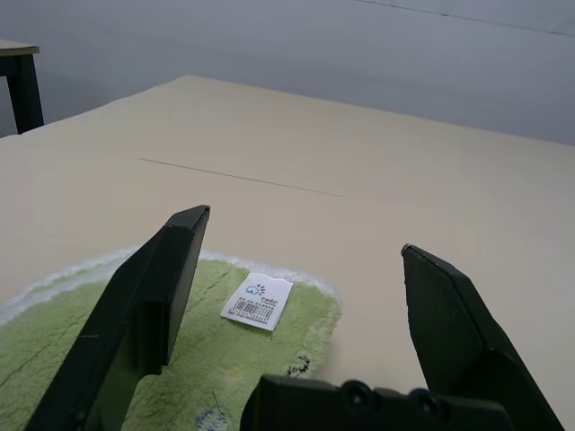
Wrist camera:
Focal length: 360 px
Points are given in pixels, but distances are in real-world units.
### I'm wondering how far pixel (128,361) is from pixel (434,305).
Best guess: 0.082 metres.

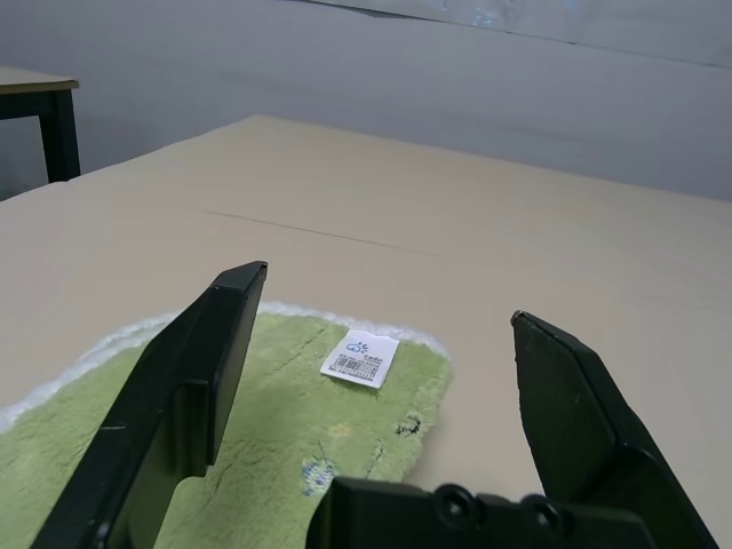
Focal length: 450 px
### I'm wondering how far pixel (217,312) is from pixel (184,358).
Best guess: 0.014 metres.

